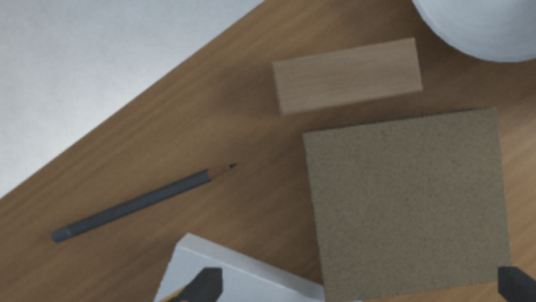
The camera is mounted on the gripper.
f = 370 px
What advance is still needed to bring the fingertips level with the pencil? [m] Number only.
0.097
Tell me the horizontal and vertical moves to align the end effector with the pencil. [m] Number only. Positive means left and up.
[+0.142, +0.011]
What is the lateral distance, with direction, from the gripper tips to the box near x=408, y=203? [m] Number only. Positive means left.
-0.037
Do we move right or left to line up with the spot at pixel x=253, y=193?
left
